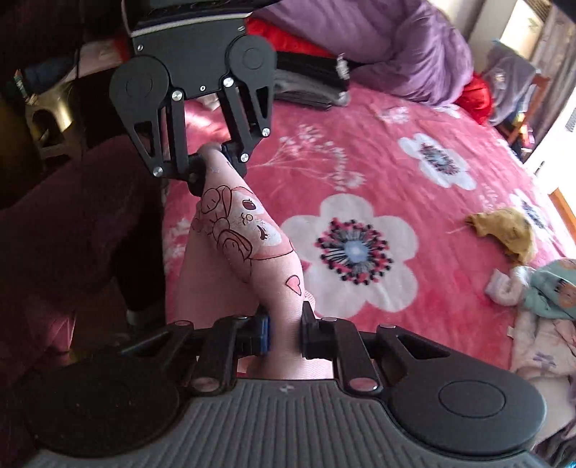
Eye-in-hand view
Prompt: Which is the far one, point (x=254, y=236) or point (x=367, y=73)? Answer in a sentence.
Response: Ranking point (x=254, y=236) and point (x=367, y=73) by depth, the farther comes out as point (x=367, y=73).

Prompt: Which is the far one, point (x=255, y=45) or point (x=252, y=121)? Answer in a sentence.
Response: Ranking point (x=255, y=45) and point (x=252, y=121) by depth, the farther comes out as point (x=252, y=121).

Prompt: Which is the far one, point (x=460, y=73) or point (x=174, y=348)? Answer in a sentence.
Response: Ranking point (x=460, y=73) and point (x=174, y=348) by depth, the farther comes out as point (x=460, y=73).

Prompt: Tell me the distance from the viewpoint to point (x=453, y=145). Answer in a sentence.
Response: Along the camera's viewing axis, point (x=453, y=145) is 67.3 centimeters out.

